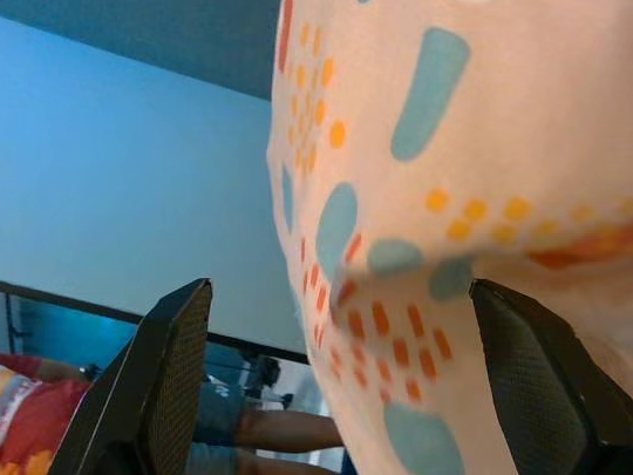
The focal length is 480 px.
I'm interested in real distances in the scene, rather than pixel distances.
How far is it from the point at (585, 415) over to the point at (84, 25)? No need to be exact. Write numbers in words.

sixty-one centimetres

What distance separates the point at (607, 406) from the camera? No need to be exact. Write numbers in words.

seven centimetres

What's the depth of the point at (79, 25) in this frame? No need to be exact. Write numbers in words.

fifty-three centimetres

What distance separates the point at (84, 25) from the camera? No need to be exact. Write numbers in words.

fifty-three centimetres

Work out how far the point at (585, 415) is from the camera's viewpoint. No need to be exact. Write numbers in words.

seven centimetres

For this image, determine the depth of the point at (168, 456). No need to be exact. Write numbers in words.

eight centimetres

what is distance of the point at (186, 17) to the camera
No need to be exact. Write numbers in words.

forty-seven centimetres

